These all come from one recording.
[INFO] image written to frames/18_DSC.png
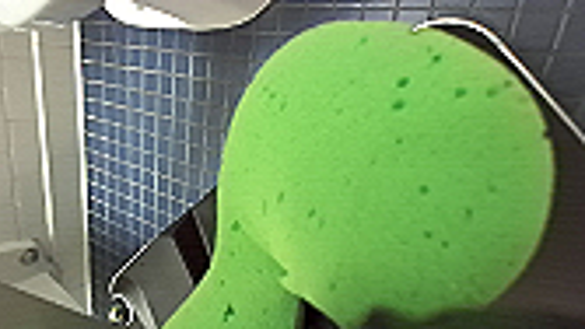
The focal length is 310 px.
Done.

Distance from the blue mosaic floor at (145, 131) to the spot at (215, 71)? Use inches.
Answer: 11.3 inches.
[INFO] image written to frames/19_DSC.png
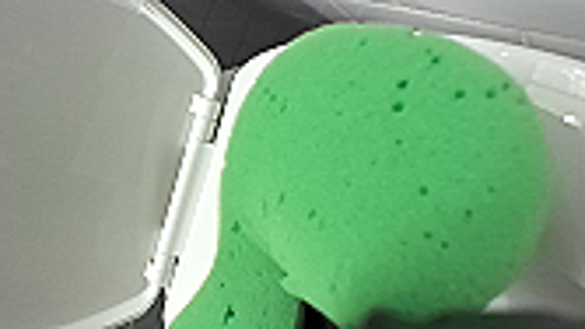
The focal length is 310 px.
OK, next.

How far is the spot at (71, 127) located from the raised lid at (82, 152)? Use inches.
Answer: 0.9 inches.
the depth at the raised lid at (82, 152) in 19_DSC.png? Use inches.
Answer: 10.4 inches.
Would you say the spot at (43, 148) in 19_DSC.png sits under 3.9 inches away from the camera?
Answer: No.
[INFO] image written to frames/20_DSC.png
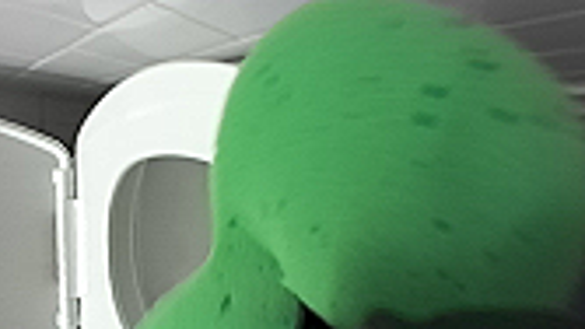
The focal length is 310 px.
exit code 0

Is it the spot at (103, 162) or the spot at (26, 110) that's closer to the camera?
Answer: The spot at (103, 162).
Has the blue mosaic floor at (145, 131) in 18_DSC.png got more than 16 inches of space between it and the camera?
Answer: Yes.
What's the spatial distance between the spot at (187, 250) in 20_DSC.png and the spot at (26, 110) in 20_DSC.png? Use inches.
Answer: 19.3 inches.
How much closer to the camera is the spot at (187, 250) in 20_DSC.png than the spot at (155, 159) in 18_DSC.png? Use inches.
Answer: 14.0 inches.
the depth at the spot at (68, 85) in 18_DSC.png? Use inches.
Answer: 34.4 inches.
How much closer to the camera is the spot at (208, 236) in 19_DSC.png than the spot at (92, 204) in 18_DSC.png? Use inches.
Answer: 26.7 inches.
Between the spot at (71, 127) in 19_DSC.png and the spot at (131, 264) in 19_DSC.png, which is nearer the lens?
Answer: The spot at (71, 127) in 19_DSC.png.
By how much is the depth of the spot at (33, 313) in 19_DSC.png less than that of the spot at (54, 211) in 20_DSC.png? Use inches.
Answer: 4.5 inches.
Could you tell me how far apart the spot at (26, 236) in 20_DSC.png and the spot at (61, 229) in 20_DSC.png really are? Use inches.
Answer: 1.5 inches.
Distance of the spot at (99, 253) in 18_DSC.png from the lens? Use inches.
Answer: 40.0 inches.
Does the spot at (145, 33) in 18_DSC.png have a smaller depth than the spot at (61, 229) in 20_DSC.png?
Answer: No.
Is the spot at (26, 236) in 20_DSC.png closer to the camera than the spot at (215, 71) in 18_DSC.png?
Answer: Yes.
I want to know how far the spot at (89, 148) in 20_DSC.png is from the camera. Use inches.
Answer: 14.5 inches.
